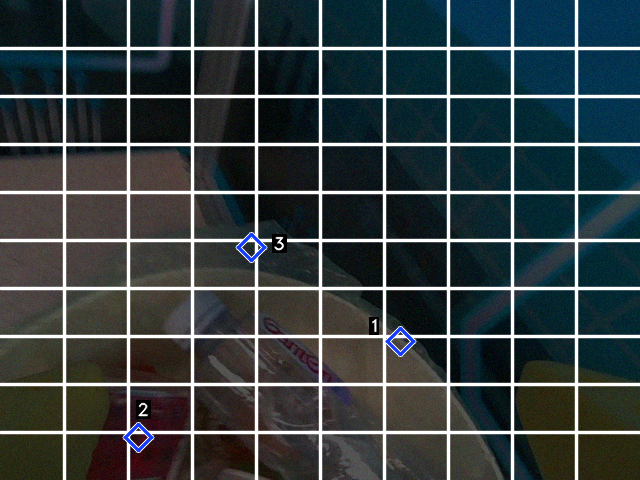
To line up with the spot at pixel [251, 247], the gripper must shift left.
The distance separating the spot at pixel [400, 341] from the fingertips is 15.2 centimetres.
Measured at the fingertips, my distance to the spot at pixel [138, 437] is 13.1 centimetres.
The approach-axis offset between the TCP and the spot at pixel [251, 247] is 13.6 centimetres.
